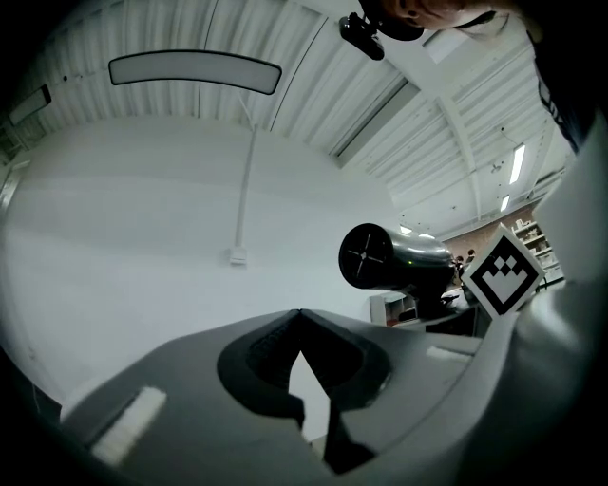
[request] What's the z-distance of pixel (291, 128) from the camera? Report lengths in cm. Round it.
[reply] About 125 cm.
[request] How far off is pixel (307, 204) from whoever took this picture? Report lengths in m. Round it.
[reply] About 1.11 m.
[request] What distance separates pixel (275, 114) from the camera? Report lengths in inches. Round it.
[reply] About 42 in.
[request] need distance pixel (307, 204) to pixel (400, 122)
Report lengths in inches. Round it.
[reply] About 56 in.
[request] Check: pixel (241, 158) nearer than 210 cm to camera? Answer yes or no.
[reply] Yes.
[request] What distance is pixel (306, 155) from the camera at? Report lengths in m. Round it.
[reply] About 1.35 m.
